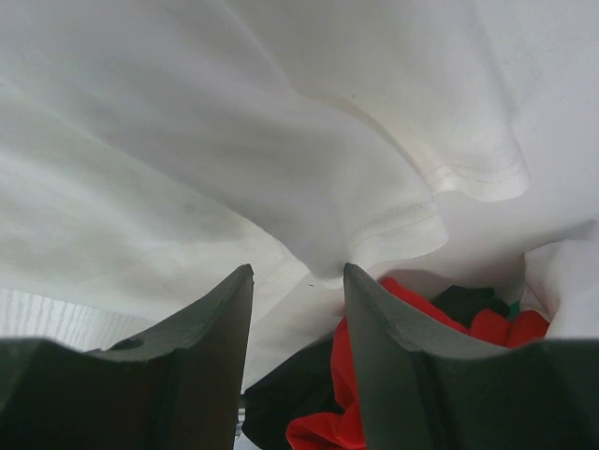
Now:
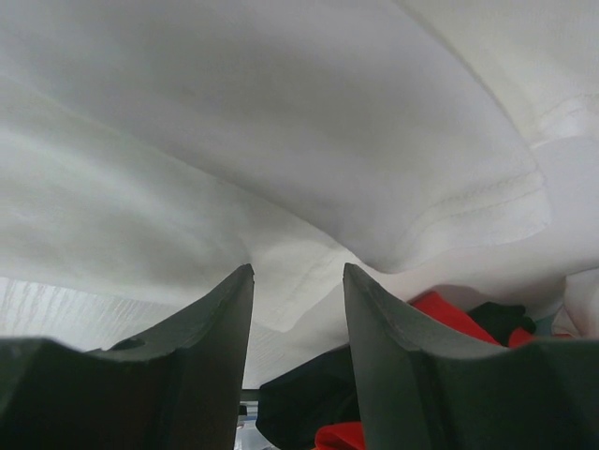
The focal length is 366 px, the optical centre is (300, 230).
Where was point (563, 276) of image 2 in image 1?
[522, 253]
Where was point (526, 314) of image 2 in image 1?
[496, 296]
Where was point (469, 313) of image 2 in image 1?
[434, 298]
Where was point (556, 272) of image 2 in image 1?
[512, 250]
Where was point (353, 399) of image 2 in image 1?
[329, 394]
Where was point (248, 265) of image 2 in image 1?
on the gripper
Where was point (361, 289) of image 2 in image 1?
on the gripper
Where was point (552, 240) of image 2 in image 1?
[493, 215]
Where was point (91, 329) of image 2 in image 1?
[55, 336]
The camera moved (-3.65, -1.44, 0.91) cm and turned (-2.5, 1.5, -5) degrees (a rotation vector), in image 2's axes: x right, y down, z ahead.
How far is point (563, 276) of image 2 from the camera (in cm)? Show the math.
In image 1: (522, 253)
Lens distortion: small
Corrected for the turn = (522, 253) rotated by (2.5, -1.5, 5) degrees = (506, 255)
Shift in x = 506 - 563 = -57 px
Pixels from centre = 506 - 300 = 206 px
Depth = (focal length × move right - pixels from centre × move ahead) / shift = (366 × (-3.65) - 206 × 0.91) / (-57) = (-1335.9 - 187.46) / (-57) = -1523.36 / (-57) = 26.7 cm
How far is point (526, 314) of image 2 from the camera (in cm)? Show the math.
In image 1: (496, 296)
Lens distortion: small
Corrected for the turn = (496, 296) rotated by (2.5, -1.5, 5) degrees = (477, 295)
Shift in x = 477 - 526 = -49 px
Pixels from centre = 477 - 300 = 177 px
Depth = (focal length × move right - pixels from centre × move ahead) / shift = (366 × (-3.65) - 177 × 0.91) / (-49) = (-1335.9 - 161.07) / (-49) = -1496.97 / (-49) = 30.6 cm
